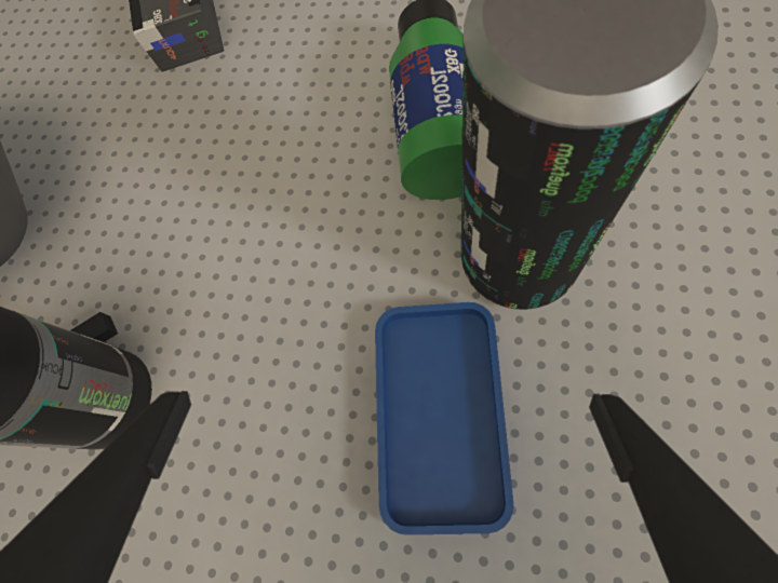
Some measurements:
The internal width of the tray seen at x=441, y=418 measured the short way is 1.8 inches.
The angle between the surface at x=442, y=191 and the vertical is 0 deg.
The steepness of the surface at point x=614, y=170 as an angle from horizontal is 90 deg.
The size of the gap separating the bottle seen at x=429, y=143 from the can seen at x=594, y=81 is 0.3 inches.
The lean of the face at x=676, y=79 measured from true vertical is 45 deg.
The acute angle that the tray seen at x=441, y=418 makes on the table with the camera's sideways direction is 88 deg.
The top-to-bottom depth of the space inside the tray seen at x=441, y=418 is 0.3 inches.
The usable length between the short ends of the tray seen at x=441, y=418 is 3.3 inches.
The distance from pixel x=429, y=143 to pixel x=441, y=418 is 4.5 inches.
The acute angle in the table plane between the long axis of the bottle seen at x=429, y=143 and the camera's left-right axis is 85 deg.
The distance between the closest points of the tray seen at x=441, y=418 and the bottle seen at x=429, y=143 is 2.2 inches.
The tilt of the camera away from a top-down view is 21 deg.
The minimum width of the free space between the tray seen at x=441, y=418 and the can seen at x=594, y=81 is 0.2 inches.
